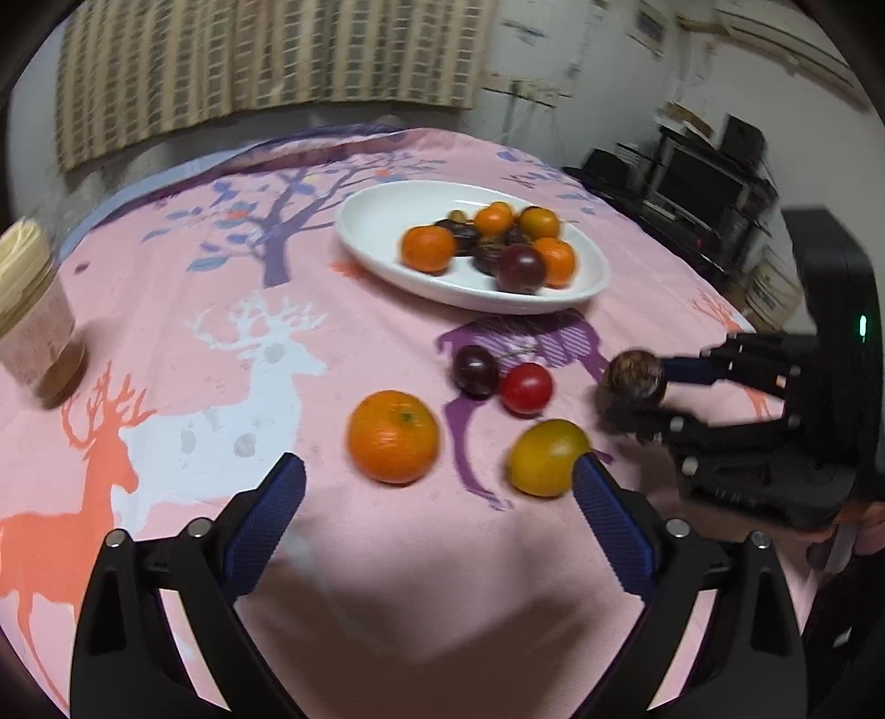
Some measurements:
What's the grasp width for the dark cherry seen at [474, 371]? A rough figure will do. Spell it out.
Three centimetres

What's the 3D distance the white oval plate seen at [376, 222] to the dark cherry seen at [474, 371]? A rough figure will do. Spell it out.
Twenty-one centimetres

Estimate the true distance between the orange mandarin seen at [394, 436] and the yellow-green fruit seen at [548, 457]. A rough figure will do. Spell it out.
Seven centimetres

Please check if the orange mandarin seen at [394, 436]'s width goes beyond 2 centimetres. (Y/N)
Y

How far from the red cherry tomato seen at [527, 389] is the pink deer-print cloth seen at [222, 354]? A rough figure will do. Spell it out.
Eighteen centimetres

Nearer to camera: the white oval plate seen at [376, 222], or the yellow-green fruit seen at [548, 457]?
The yellow-green fruit

